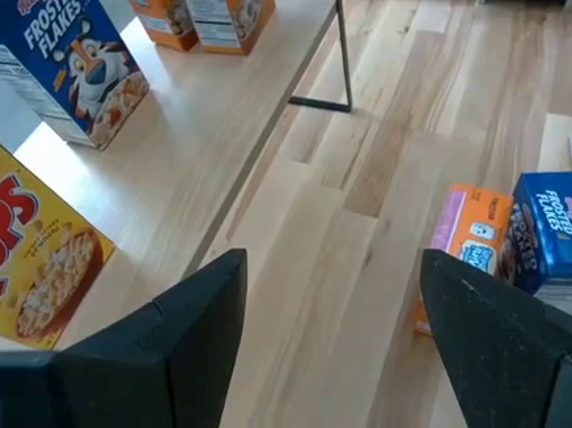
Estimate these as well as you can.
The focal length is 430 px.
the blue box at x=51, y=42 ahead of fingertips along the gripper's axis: 184 millimetres
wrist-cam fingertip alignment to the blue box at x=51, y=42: 167 millimetres left, then 56 millimetres up
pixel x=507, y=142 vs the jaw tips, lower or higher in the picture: higher
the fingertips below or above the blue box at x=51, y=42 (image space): below
